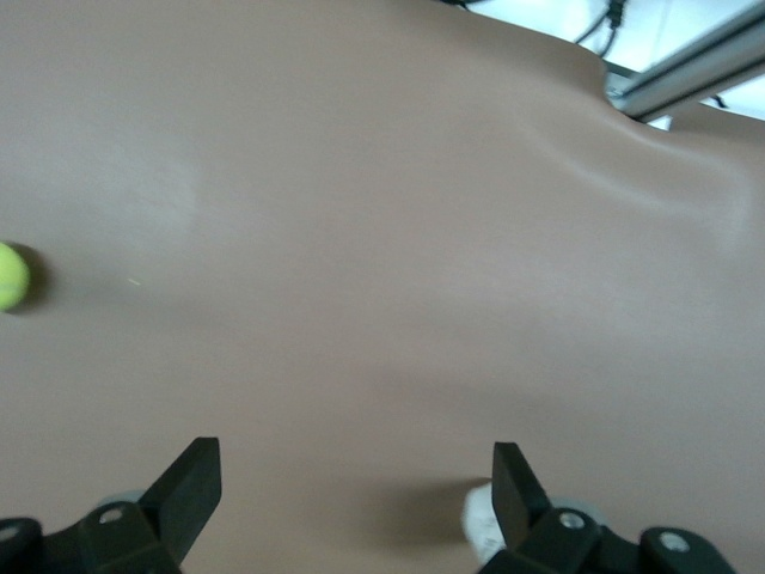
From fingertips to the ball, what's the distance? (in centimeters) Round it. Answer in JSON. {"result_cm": 41}
